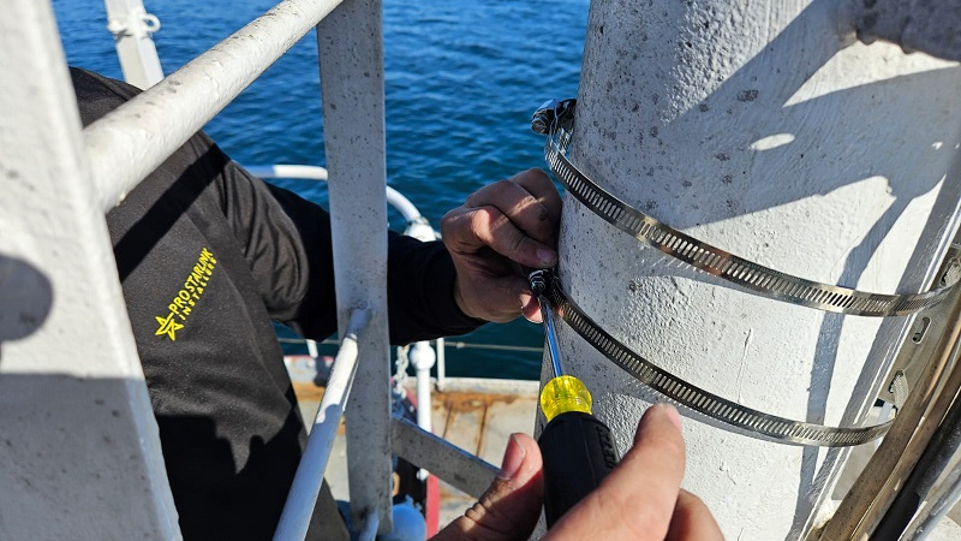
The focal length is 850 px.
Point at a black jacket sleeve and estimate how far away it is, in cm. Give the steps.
Position in the image: (305, 245)
Endpoints: (71, 72), (464, 332)
Span in pixels = √((464 - 71)² + (332 - 72)²) = 471 px
Real span ≈ 47.3 cm
Distance = focal length × real span / span in pixels = 850 × 47.3 / 471 = 85.4 cm
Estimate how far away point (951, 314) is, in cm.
49.0
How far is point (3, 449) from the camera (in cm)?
33.5
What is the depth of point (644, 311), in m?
0.465
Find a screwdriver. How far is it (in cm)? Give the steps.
Position in the image: (568, 427)
Endpoints: (547, 271), (575, 504)
Span in pixels = √((575 - 547)² + (504 - 271)²) = 235 px
Real span ≈ 12.6 cm
Distance = focal length × real span / span in pixels = 850 × 12.6 / 235 = 45.6 cm
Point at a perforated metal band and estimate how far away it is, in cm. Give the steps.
Position in the image: (705, 397)
Endpoints: (547, 293), (864, 443)
Span in pixels = √((864 - 547)² + (443 - 293)²) = 351 px
Real span ≈ 19.4 cm
Distance = focal length × real span / span in pixels = 850 × 19.4 / 351 = 47.0 cm
